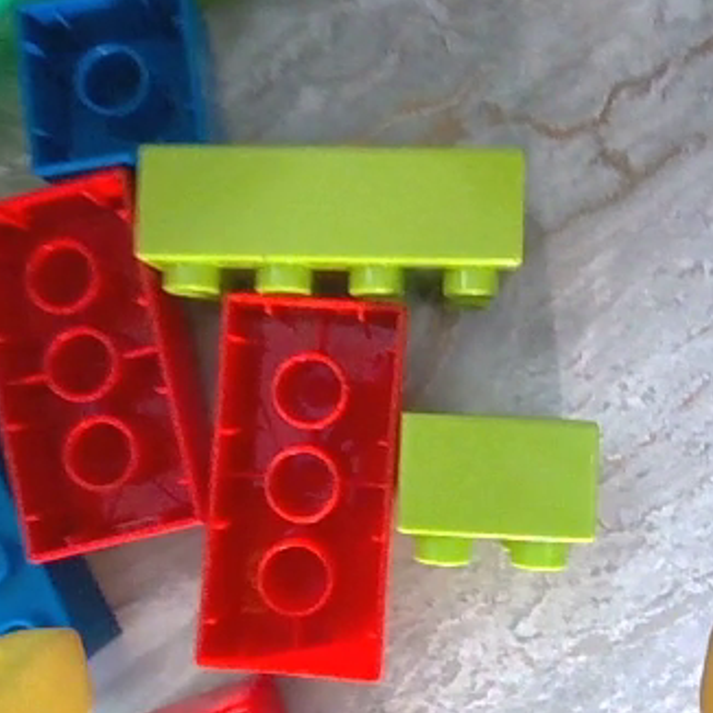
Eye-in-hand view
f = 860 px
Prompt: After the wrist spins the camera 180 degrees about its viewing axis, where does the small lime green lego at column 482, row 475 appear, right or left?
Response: left

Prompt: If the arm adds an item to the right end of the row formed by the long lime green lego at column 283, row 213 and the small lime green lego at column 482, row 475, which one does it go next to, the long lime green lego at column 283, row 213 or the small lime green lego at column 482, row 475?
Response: the small lime green lego

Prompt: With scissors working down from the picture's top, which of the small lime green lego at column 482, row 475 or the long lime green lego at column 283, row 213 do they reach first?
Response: the long lime green lego

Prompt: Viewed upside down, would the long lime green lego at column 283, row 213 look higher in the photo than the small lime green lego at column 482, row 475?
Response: no

